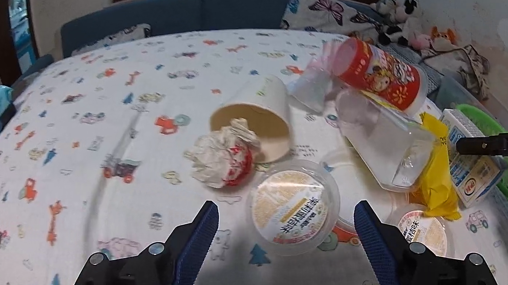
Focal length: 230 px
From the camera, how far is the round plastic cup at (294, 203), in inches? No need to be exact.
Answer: 6
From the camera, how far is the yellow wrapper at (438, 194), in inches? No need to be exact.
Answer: 6
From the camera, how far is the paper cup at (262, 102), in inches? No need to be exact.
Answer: 7
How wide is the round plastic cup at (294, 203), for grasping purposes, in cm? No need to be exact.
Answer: 7
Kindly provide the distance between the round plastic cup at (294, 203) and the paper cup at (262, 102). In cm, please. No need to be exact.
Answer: 9
